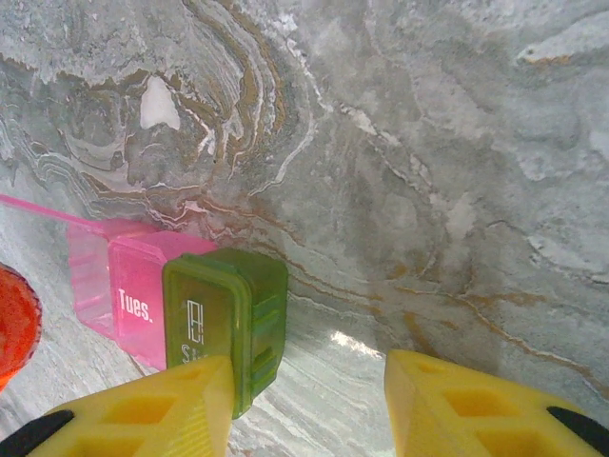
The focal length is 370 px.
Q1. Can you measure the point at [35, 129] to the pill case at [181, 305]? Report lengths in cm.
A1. 14.3 cm.

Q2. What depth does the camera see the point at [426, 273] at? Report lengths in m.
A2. 0.087 m.

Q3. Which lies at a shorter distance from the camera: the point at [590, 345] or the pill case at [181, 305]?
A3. The point at [590, 345].

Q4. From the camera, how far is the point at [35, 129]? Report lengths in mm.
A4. 179 mm.

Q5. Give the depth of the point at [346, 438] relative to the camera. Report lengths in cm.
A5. 10.8 cm.

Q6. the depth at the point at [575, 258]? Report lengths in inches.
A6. 2.8 in.

